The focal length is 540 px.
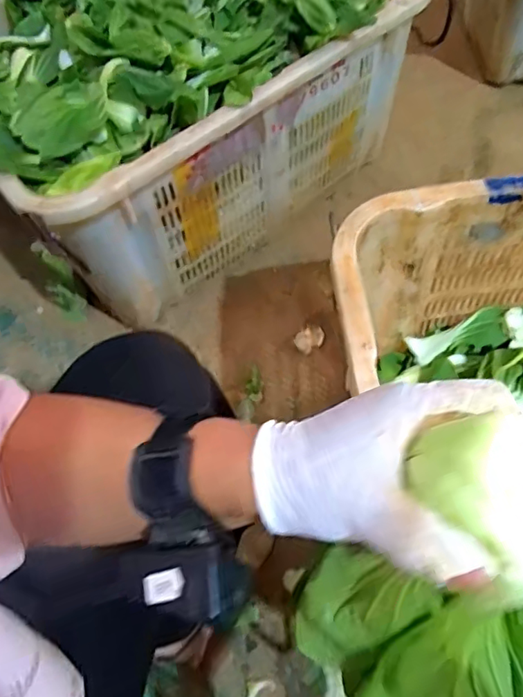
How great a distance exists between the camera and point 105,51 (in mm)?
642

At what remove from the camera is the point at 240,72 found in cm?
61.6

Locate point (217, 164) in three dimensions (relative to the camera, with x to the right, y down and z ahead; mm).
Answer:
(-59, -249, 692)

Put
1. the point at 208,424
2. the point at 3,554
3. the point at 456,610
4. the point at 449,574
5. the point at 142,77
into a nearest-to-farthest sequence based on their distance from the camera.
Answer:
1. the point at 449,574
2. the point at 456,610
3. the point at 208,424
4. the point at 3,554
5. the point at 142,77

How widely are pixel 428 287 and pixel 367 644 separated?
489 mm

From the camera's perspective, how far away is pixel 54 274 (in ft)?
3.118

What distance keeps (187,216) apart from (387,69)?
16.03 inches

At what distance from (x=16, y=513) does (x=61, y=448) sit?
44mm

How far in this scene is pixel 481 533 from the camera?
7.83 inches

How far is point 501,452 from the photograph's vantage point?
0.675ft

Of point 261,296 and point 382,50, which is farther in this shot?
point 261,296

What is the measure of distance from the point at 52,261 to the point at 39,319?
111 mm

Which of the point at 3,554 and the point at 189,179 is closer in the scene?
the point at 3,554

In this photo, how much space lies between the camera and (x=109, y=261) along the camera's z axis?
2.351 feet

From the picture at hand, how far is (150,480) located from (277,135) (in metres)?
0.580

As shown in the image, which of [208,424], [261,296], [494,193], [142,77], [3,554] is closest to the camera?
[208,424]

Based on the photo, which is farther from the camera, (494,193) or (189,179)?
(189,179)

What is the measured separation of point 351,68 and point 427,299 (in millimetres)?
351

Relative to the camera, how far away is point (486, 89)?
1061mm

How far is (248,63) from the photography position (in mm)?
612

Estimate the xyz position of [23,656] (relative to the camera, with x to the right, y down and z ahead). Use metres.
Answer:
(-0.116, 0.147, 0.287)

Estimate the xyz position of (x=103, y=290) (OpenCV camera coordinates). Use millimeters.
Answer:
(-231, -91, 783)

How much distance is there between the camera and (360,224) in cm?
53.2
